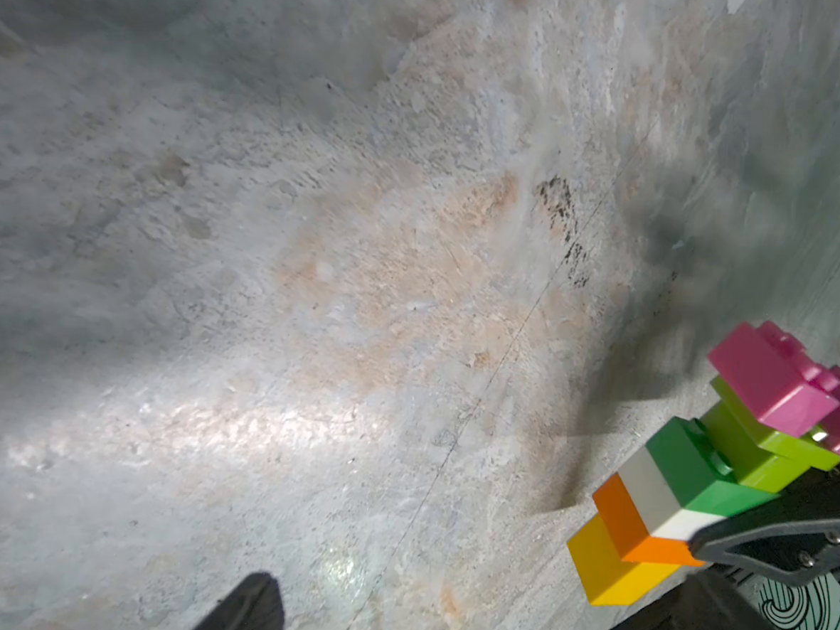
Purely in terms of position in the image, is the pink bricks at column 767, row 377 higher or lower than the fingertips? higher
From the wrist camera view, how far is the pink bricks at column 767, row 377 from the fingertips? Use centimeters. about 14.8 centimetres
